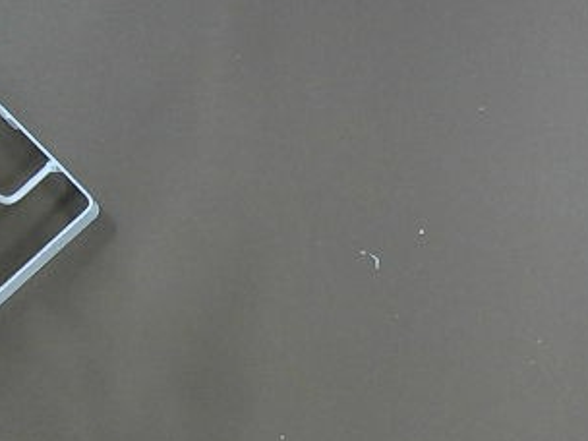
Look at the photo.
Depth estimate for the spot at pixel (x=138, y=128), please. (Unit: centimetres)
42.1 centimetres.

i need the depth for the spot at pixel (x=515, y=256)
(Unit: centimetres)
40.3 centimetres.

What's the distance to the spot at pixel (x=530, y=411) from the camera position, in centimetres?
38.9 centimetres.

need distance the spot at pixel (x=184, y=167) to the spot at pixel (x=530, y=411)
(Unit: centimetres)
19.1 centimetres.

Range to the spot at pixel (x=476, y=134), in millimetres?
415 millimetres.

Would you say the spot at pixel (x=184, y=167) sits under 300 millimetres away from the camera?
No.

